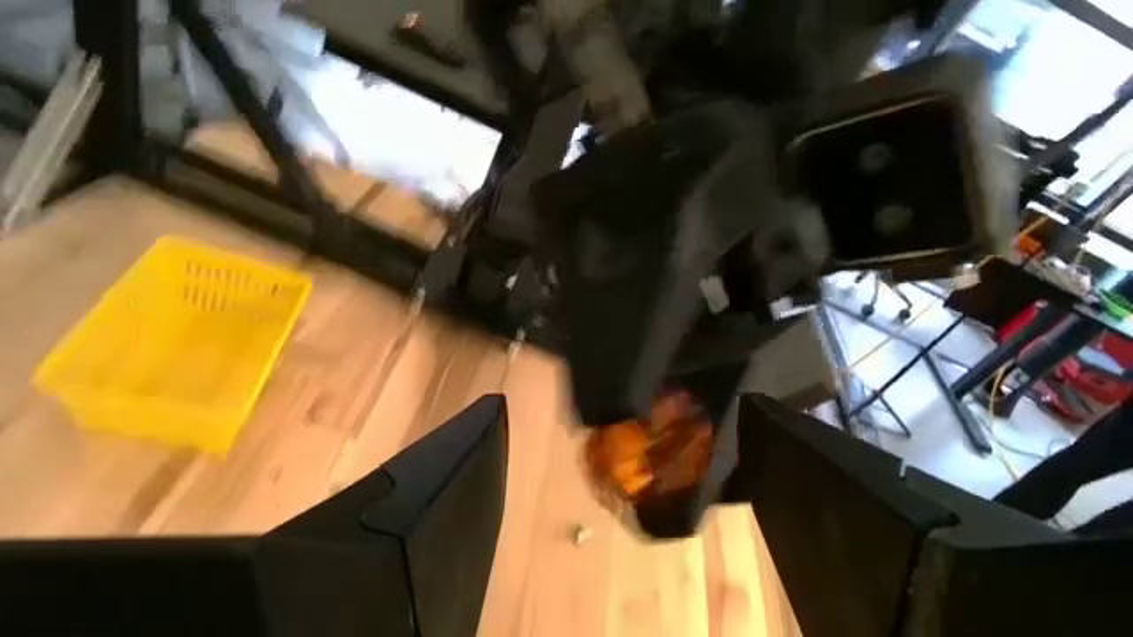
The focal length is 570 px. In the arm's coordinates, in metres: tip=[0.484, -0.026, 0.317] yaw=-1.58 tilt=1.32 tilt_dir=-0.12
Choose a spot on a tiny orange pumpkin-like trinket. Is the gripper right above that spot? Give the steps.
Tiny orange pumpkin-like trinket: pixel (647, 457)
Where the gripper would land: (632, 414)
Error right in the image ≈ 0.005 m
Error up in the image ≈ -0.006 m
Image right, in the arm's axes = (cos(yaw), sin(yaw)) = (cos(-1.58), sin(-1.58)) = (-0.009, -1.000)
Image up, in the arm's axes = (-sin(yaw), cos(yaw)) = (1.000, -0.009)
Move = error right × image right + error up × image up = 0.005 × (-0.009, -1.000) + (-0.006) × (1.000, -0.009) = (-0.006, -0.005) m
Target = tip + move = (0.484, -0.026) + (-0.006, -0.005) = (0.478, -0.031) m
Distance to move = √((-0.006)² + (-0.005)²) = 0.008 m
Lined up (within 0.02 m)? 0.008 < 0.02, so yes
